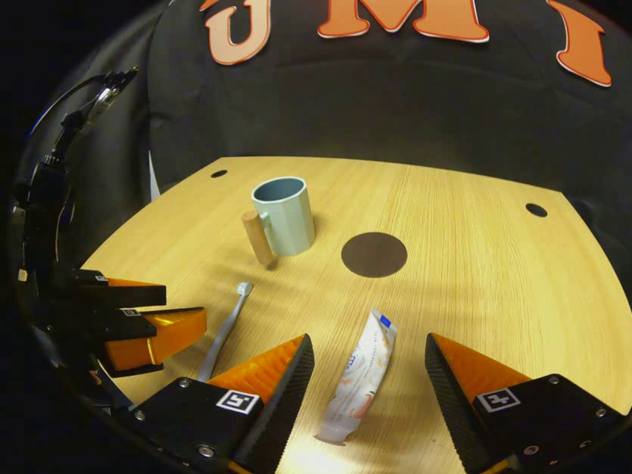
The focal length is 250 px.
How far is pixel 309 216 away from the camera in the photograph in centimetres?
33.2

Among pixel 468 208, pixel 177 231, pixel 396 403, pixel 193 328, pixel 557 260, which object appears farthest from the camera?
pixel 177 231

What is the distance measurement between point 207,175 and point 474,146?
2.439ft

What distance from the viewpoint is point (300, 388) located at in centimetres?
10.3

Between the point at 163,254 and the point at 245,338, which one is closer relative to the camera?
the point at 245,338

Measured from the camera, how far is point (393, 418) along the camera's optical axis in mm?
151

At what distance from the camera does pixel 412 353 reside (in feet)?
0.658

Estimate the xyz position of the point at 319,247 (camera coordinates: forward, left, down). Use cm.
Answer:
(35.2, -0.5, 1.8)

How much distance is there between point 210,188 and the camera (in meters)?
0.593

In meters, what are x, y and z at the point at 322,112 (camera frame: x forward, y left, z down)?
(0.526, 0.000, -0.347)

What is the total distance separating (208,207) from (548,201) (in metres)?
0.777

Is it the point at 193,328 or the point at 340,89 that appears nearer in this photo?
the point at 193,328

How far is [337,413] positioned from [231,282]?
23.1 cm

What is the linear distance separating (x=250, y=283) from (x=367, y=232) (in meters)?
0.189

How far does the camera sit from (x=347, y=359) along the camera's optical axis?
0.694 feet

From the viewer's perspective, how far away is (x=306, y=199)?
0.318 metres

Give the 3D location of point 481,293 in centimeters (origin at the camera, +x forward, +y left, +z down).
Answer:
(23.7, -19.7, 8.0)

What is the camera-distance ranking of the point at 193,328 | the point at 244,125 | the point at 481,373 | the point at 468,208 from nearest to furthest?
the point at 481,373 < the point at 193,328 < the point at 468,208 < the point at 244,125

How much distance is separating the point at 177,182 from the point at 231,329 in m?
0.794

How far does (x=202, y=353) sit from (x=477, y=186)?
596 mm

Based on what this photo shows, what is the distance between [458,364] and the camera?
0.087 metres

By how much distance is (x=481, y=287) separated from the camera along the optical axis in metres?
0.242
